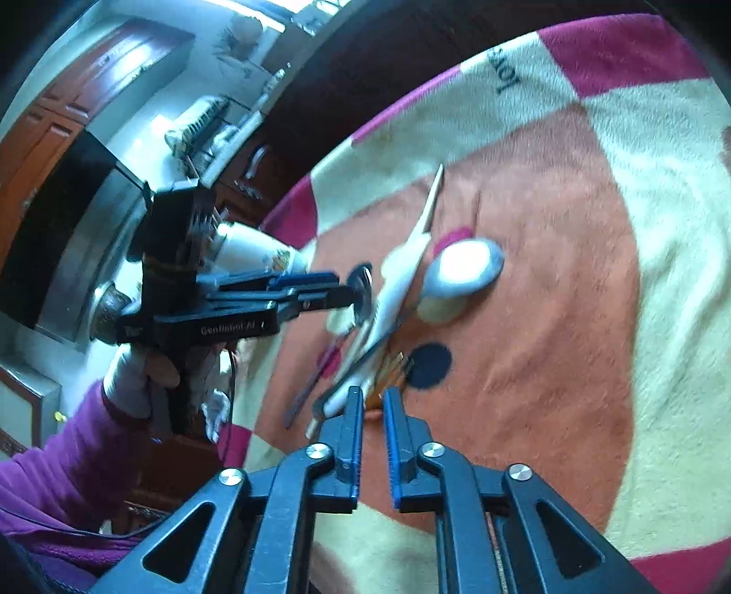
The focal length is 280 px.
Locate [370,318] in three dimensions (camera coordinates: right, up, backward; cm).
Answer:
(0.2, 0.5, -21.2)

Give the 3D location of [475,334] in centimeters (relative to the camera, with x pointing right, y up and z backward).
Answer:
(5.7, -0.5, -14.1)

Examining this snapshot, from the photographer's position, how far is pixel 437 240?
0.630 feet

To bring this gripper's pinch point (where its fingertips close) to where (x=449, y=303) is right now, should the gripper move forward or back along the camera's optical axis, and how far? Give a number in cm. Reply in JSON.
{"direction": "forward", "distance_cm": 3.4}

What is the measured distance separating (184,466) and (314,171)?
96.7 cm

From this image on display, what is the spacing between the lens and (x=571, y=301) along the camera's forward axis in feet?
0.340

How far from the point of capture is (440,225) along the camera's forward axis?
7.65 inches

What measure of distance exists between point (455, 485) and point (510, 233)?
0.459ft

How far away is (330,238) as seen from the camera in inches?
13.20

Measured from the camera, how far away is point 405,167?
243 mm

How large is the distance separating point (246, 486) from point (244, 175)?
1101 millimetres

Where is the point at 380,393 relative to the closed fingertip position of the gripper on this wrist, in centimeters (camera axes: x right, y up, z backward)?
(0.7, -0.7, -4.5)

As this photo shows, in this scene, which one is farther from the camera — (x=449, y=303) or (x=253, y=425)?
(x=253, y=425)

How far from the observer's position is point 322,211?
14.05 inches

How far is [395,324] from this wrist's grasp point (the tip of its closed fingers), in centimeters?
7.4

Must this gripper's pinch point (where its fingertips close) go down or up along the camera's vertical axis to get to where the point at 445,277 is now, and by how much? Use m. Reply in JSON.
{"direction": "up", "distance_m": 0.065}

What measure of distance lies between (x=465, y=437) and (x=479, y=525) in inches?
3.02

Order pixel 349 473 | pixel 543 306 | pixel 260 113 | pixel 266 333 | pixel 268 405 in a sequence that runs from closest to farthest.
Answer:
pixel 349 473 < pixel 543 306 < pixel 266 333 < pixel 268 405 < pixel 260 113

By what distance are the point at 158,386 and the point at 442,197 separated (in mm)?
278

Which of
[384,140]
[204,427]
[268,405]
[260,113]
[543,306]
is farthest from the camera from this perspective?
[260,113]

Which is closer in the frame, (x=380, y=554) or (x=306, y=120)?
(x=380, y=554)

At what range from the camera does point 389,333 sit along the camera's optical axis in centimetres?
18.9

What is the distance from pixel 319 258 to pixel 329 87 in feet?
2.805

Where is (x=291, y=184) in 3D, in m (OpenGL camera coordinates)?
(-0.309, 0.562, -1.006)

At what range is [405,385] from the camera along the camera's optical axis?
0.164 metres

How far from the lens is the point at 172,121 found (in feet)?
3.369

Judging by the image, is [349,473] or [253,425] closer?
[349,473]
